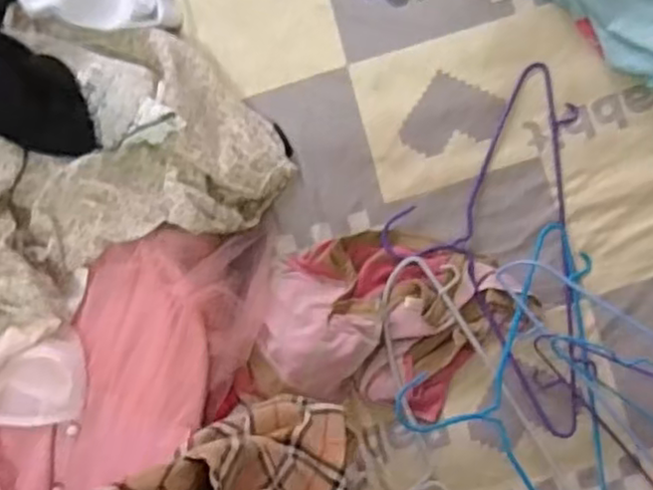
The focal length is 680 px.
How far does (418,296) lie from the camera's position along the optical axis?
0.75m

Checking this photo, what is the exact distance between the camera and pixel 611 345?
697mm

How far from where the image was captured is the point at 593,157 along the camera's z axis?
742 mm

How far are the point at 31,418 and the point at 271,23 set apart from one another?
1.674ft

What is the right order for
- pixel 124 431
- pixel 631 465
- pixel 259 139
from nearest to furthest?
pixel 631 465
pixel 124 431
pixel 259 139

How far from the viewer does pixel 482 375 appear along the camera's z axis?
2.413 feet

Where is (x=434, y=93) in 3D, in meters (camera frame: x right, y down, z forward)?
(0.132, -0.182, 0.813)

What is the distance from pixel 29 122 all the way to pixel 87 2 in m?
0.17

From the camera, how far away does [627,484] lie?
67.9 cm

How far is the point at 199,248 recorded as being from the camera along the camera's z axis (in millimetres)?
812

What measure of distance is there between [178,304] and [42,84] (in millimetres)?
301

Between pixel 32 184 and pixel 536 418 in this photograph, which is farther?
pixel 32 184

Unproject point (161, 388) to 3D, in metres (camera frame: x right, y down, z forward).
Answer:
(-0.165, 0.151, 0.757)

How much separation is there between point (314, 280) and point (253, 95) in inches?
9.38

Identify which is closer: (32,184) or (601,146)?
(601,146)

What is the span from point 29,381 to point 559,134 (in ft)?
2.04

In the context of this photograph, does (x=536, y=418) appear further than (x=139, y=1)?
No

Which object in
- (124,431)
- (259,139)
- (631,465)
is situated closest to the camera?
(631,465)

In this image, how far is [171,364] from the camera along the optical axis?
0.76 m

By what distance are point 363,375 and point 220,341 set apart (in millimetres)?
160

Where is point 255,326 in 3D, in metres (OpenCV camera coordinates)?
(-0.074, 0.091, 0.786)

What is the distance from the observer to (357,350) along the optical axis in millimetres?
744

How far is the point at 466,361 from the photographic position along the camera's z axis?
29.14 inches
